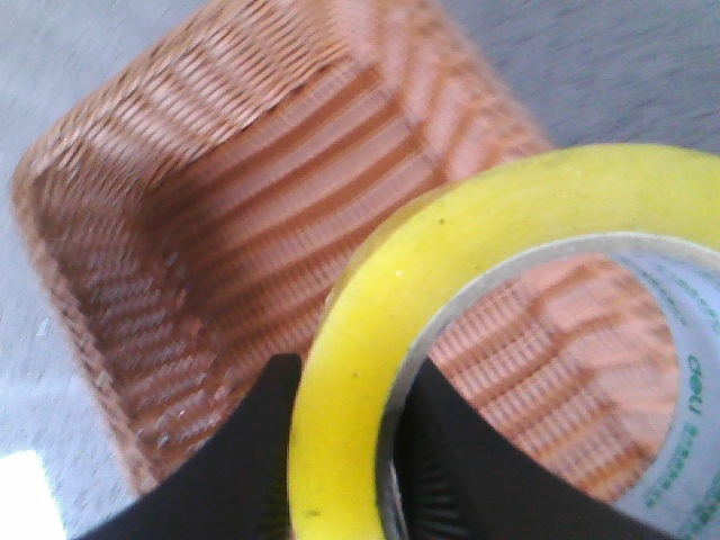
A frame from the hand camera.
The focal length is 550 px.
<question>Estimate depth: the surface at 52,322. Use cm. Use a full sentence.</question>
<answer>The depth of the surface at 52,322 is 36.7 cm.</answer>
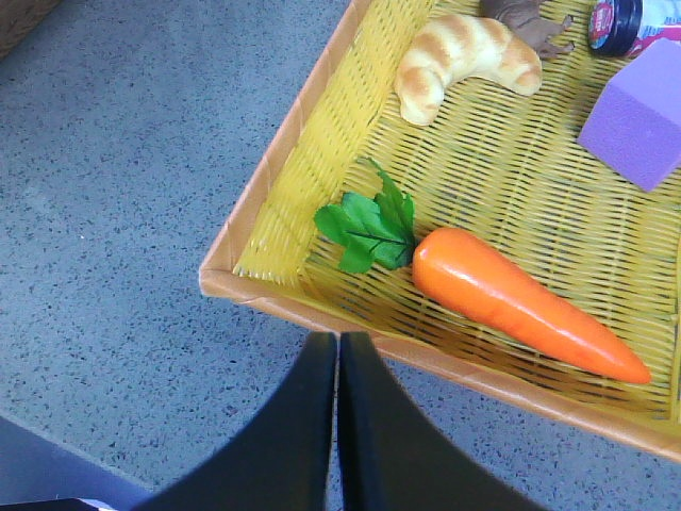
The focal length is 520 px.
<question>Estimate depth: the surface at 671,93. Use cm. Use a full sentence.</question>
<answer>The depth of the surface at 671,93 is 31.9 cm.</answer>
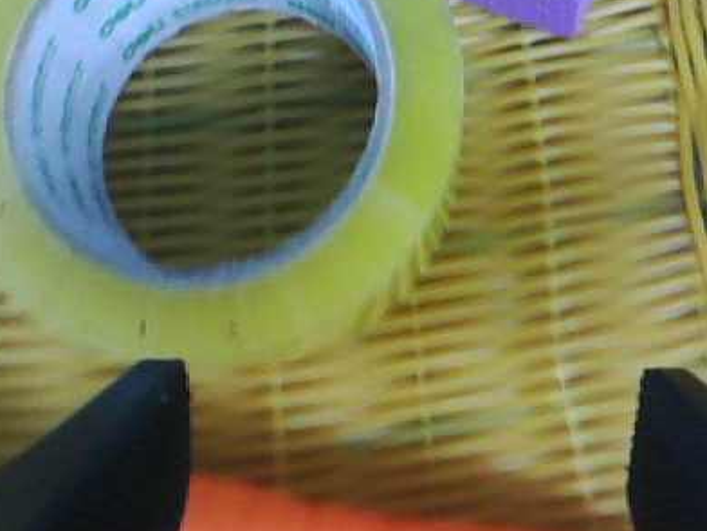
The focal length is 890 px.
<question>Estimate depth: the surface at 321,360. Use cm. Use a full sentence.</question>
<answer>The depth of the surface at 321,360 is 21.7 cm.</answer>
